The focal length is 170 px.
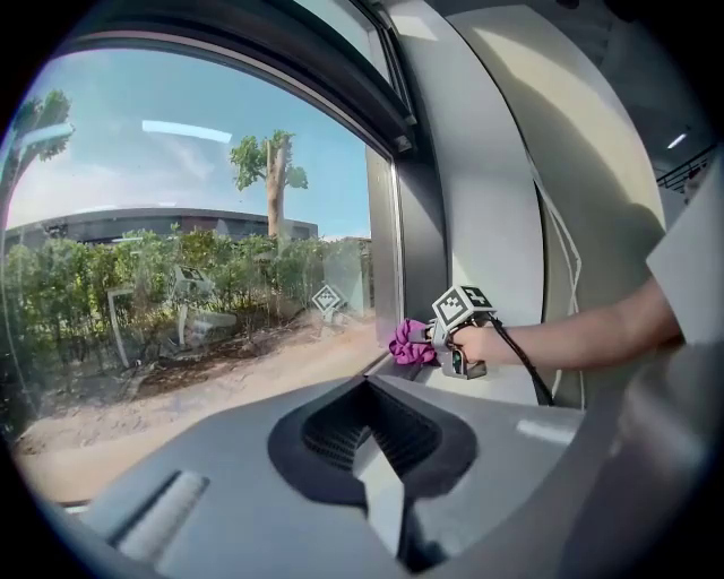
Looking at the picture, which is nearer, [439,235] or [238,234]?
[238,234]

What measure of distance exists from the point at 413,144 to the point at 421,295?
1.438 ft

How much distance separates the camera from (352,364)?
375 millimetres

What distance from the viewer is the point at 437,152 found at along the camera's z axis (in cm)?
39.7

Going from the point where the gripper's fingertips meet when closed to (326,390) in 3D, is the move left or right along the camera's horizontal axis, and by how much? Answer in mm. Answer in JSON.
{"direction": "left", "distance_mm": 29}

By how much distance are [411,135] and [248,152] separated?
0.421 m

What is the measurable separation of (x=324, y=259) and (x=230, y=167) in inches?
8.99

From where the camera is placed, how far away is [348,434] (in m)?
0.082

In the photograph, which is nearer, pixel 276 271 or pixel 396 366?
pixel 276 271

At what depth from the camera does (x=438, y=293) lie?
1.441ft

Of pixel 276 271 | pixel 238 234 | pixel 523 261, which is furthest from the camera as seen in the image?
pixel 523 261

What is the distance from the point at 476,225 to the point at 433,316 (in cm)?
27.0

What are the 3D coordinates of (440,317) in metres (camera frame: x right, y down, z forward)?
(0.140, 0.047, 0.303)

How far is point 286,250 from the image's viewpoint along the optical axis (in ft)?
0.905

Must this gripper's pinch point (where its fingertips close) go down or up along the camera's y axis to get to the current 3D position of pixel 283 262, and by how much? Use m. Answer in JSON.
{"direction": "up", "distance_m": 0.103}

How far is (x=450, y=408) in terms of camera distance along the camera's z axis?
0.060 meters

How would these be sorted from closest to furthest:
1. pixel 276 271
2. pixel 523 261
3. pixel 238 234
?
pixel 238 234
pixel 276 271
pixel 523 261

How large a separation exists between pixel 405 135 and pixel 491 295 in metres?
0.485

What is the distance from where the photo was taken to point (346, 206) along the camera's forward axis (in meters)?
0.367

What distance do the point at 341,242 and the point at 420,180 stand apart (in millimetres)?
291

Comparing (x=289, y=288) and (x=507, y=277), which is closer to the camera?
(x=289, y=288)

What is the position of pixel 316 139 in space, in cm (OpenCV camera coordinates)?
(-10.0, -30.9, 27.2)

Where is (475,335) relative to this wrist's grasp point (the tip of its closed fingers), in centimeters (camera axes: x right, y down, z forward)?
(18.5, 2.2, 15.5)

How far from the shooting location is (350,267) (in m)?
0.397

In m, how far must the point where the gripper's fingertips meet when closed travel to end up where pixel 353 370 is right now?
0.286

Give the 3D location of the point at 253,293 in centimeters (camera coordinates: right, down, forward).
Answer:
(-17.3, 0.2, 23.9)

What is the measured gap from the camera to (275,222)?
25.2 cm
